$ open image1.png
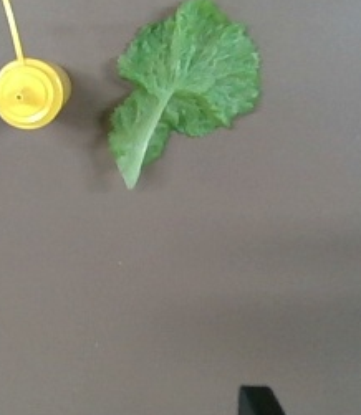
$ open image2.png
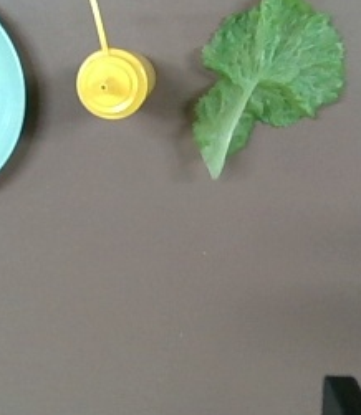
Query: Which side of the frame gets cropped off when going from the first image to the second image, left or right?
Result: right
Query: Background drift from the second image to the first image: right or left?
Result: left
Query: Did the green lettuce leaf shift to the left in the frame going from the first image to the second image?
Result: no
